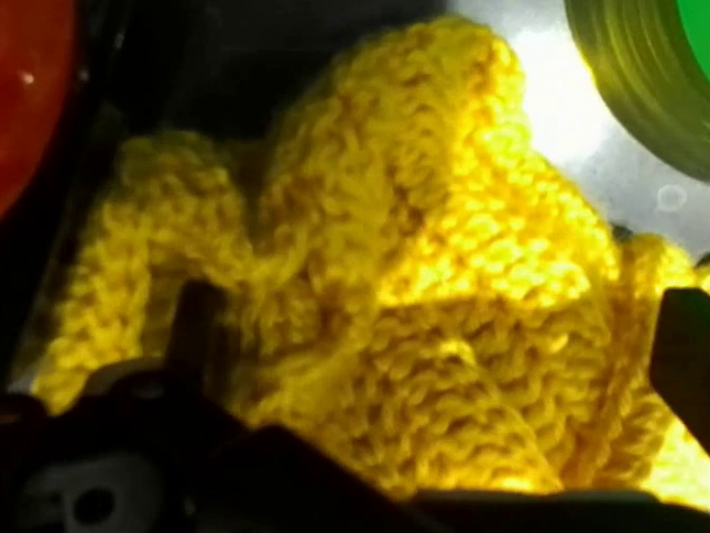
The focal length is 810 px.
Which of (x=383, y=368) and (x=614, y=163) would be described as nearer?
(x=383, y=368)

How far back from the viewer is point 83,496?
11.1 centimetres

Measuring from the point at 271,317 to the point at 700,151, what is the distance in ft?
0.39

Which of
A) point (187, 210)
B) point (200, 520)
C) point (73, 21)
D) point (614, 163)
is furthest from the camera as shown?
point (614, 163)

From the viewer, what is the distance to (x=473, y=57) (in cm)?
17.4

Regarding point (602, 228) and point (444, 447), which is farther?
point (602, 228)

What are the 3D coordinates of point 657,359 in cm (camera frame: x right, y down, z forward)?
(6.0, 1.8, 16.6)

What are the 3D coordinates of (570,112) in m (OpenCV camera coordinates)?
(0.053, -0.038, 0.203)

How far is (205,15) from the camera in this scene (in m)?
0.19

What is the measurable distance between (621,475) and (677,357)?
2.9 cm

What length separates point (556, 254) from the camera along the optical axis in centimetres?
17.2

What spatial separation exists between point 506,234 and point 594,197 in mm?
49

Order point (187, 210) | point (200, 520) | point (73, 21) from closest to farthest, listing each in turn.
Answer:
point (200, 520) → point (73, 21) → point (187, 210)

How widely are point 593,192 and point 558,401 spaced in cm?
6.2

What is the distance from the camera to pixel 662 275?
0.18 metres

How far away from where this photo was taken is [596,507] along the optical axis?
9.8 cm

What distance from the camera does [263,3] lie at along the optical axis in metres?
0.19

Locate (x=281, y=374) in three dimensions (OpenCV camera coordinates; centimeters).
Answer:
(-1.4, 2.0, 15.3)

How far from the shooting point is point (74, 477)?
4.27 inches

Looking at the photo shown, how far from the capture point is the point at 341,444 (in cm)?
15.7

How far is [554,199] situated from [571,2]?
54mm

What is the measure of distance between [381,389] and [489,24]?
95mm
